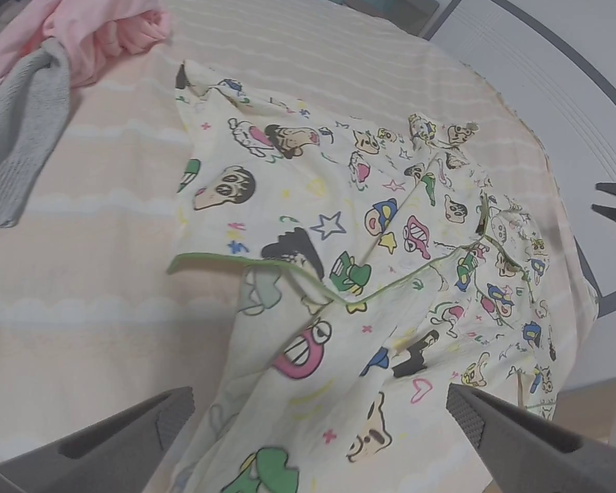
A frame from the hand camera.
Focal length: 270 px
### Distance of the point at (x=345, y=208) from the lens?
~23.0 centimeters.

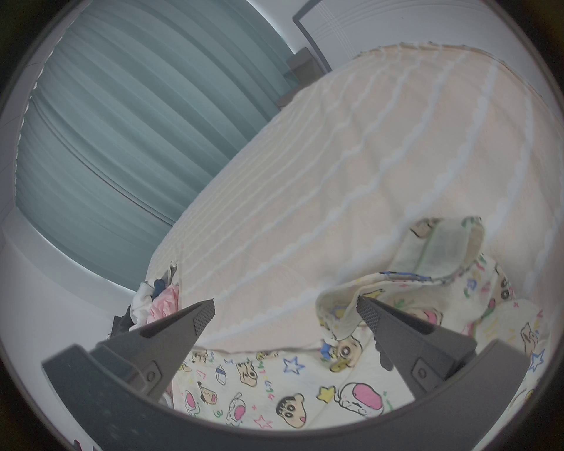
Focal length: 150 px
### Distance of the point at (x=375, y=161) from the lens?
~19.9 centimeters.

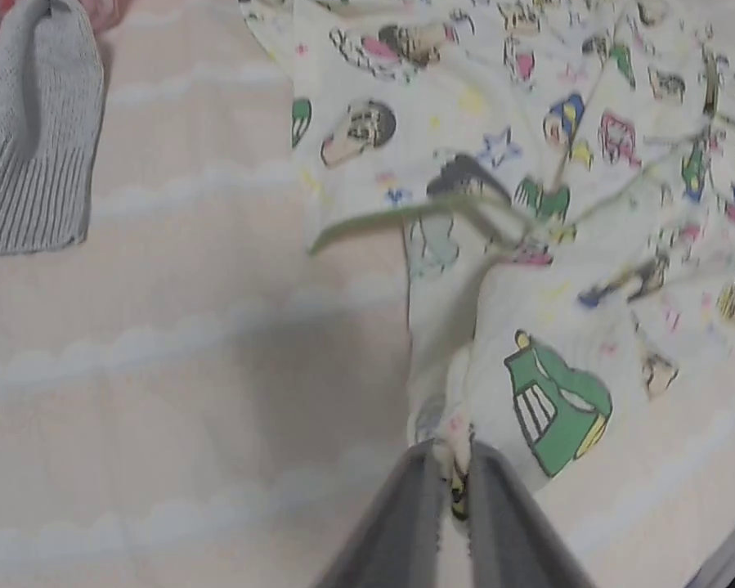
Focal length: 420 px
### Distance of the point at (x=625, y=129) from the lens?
~26.0 centimeters.

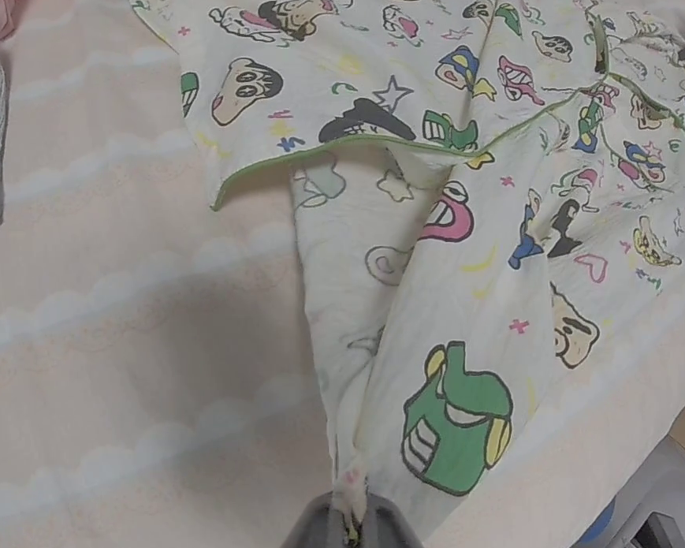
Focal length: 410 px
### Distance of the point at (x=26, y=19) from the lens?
~23.7 centimeters.

